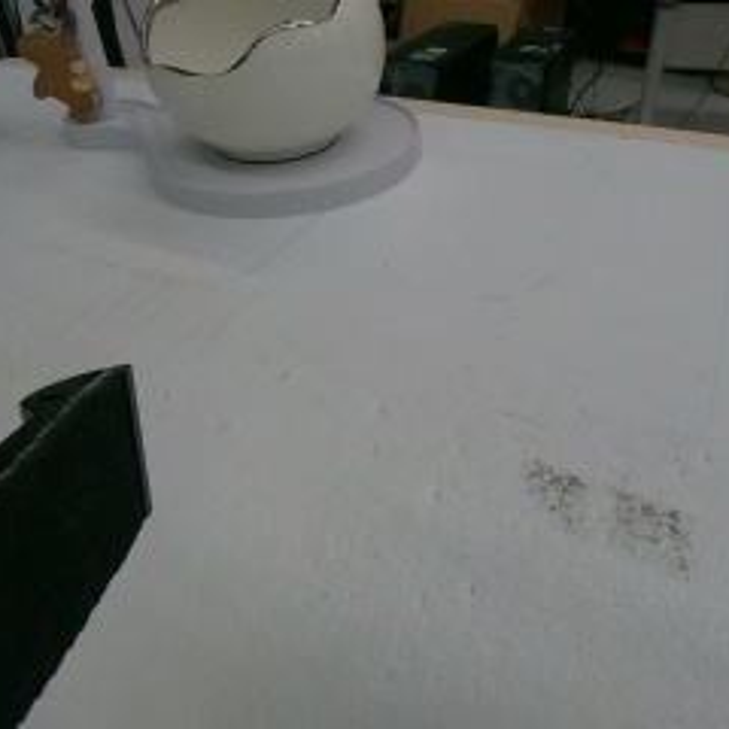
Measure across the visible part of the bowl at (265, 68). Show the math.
Real span: about 12.1 cm
Edge pixels: (150, 80), (378, 80)
Span in the image = 378 - 150 = 228 px
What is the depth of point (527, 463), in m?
0.21
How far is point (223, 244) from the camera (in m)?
0.33
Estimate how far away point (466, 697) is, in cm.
15.9
